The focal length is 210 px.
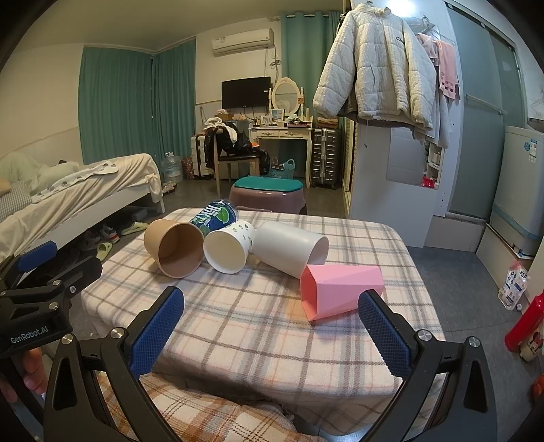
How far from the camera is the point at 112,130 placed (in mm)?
2226

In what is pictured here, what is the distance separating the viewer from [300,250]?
27.7 centimetres

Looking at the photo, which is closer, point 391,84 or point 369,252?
point 369,252

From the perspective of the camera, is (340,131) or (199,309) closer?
(199,309)

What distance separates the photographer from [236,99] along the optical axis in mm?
2534

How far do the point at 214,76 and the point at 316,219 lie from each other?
318.1 centimetres

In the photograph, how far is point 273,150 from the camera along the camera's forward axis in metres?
2.561

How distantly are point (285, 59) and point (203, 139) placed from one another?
5.219 ft

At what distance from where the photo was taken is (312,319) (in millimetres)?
226

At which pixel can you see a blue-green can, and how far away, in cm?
(214, 216), 36.6 cm

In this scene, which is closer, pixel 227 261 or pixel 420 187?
pixel 227 261

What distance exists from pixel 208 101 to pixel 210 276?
3251mm

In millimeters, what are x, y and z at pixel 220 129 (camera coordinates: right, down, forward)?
(-470, -896, 1713)

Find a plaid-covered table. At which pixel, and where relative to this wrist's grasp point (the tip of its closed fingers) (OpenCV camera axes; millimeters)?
(265, 323), offset (-9, 79, 108)

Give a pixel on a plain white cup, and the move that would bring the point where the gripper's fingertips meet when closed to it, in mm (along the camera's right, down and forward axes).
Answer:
[289,248], offset (23, -8, 157)

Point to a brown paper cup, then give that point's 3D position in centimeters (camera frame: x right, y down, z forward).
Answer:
(173, 250), at (-18.5, 4.2, 36.4)

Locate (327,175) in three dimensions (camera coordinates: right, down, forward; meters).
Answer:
(0.649, -0.610, 2.340)

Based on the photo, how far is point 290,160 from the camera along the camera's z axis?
2.205 m

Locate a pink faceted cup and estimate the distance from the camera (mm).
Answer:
(340, 291), 212 mm

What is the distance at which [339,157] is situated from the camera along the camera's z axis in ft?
7.342

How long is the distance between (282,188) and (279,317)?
0.689 metres

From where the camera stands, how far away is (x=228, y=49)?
216.8cm
